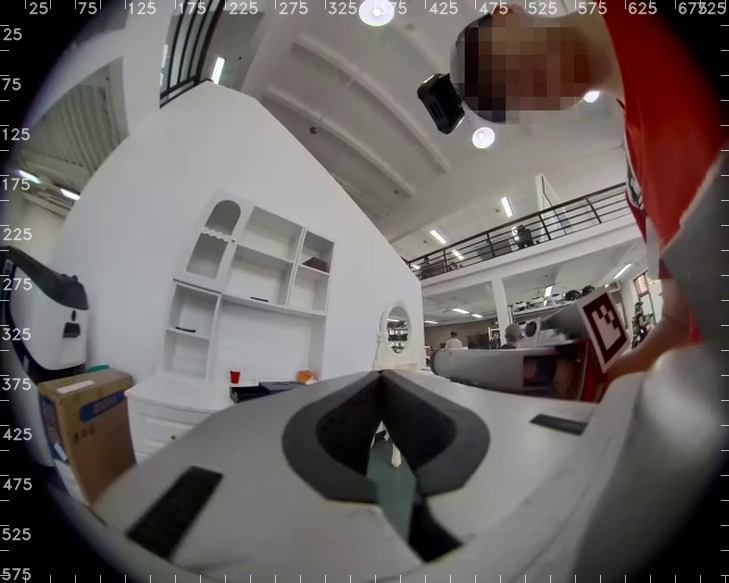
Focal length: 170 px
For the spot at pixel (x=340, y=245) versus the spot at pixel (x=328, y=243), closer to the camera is the spot at pixel (x=328, y=243).
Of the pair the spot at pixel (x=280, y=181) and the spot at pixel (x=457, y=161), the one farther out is the spot at pixel (x=457, y=161).
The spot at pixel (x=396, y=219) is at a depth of 5.26 m.
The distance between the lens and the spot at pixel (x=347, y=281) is 1.59 m.
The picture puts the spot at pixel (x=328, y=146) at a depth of 3.43 m.
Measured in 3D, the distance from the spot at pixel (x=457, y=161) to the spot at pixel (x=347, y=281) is 4.56 m.
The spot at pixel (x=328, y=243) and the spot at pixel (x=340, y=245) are 0.34 m apart.
